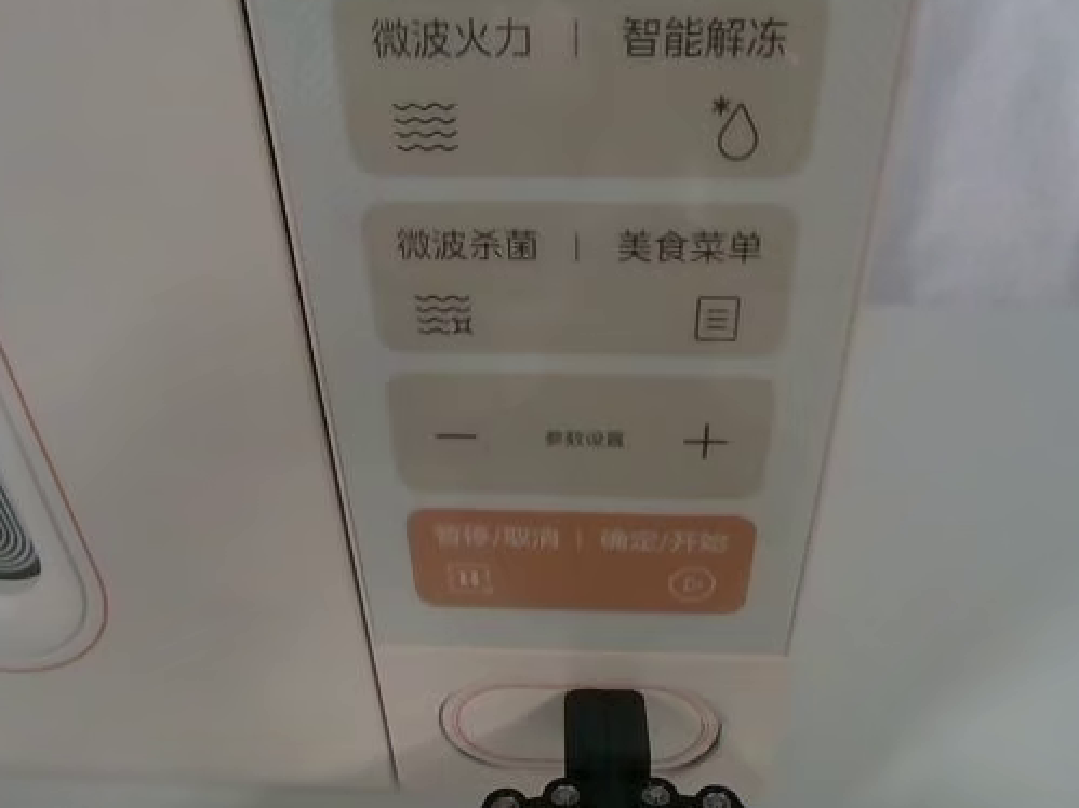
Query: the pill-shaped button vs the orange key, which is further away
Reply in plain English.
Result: For the pill-shaped button versus the orange key, the deeper object is the pill-shaped button.
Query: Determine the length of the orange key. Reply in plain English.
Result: At its longest, the orange key measures roughly 59 millimeters.
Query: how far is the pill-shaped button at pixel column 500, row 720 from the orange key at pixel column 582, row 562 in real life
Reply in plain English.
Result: The Euclidean distance from the orange key to the pill-shaped button measures 48 millimeters.
